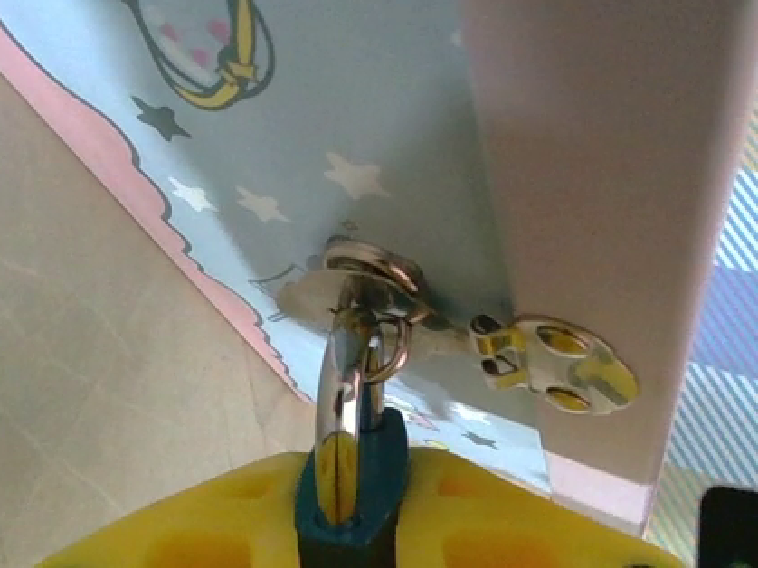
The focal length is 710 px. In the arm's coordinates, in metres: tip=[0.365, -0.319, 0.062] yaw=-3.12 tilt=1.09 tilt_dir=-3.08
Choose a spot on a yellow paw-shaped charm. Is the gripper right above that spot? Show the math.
Yellow paw-shaped charm: at (556, 359)
Going straight down, the gripper lands at: (118, 403)
Offset right in the picture ≈ 0.003 m
Offset up in the picture ≈ 0.026 m
Picture right, in the arm's axes = (cos(yaw), sin(yaw)) = (cos(-3.12), sin(-3.12)) = (-1.000, -0.022)
Picture up, in the arm's axes = (-sin(yaw), cos(yaw)) = (0.022, -1.000)
Move = offset right * picture right + offset up * picture up = 0.003 * (-1.000, -0.022) + 0.026 * (0.022, -1.000) = (-0.002, -0.026) m
New position = tip + move = (0.365, -0.319) + (-0.002, -0.026) = (0.363, -0.345) m
Length of the move = sqrt((-0.002)^2 + (-0.026)^2) = 0.026 m
Lined up (within 0.02 m)? 0.026 >= 0.02, so no
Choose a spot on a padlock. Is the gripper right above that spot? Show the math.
Padlock: at (353, 489)
Going straight down, the gripper lands at: (118, 403)
Offset right in the picture ≈ -0.014 m (as if seen from straight overhead; perspective puts the point's pixel right of the landing spot)
Offset up in the picture ≈ 0.015 m (as if seen from straight overhead; perspective puts the point's pixel below the landing spot)
Picture right, in the arm's axes = (cos(yaw), sin(yaw)) = (cos(-3.12), sin(-3.12)) = (-1.000, -0.022)
Picture up, in the arm's axes = (-sin(yaw), cos(yaw)) = (0.022, -1.000)
Move = offset right * picture right + offset up * picture up = -0.014 * (-1.000, -0.022) + 0.015 * (0.022, -1.000) = (0.014, -0.015) m
New position = tip + move = (0.365, -0.319) + (0.014, -0.015) = (0.379, -0.334) m
Length of the move = sqrt(0.014^2 + (-0.015)^2) = 0.021 m
Lined up (within 0.02 m)? 0.021 >= 0.02, so no
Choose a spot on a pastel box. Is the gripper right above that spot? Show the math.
Pastel box: at (317, 4)
Going straight down, the gripper lands at: (118, 403)
Offset right in the picture ≈ -0.018 m (as if seen from straight overhead; perspective puts the point's pixel right of the landing spot)
Offset up in the picture ≈ 0.063 m
Picture right, in the arm's axes = (cos(yaw), sin(yaw)) = (cos(-3.12), sin(-3.12)) = (-1.000, -0.022)
Picture up, in the arm's axes = (-sin(yaw), cos(yaw)) = (0.022, -1.000)
Move = offset right * picture right + offset up * picture up = -0.018 * (-1.000, -0.022) + 0.063 * (0.022, -1.000) = (0.019, -0.063) m
New position = tip + move = (0.365, -0.319) + (0.019, -0.063) = (0.384, -0.382) m
Length of the move = sqrt(0.019^2 + (-0.063)^2) = 0.066 m
Lined up (within 0.02 m)? 0.066 >= 0.02, so no
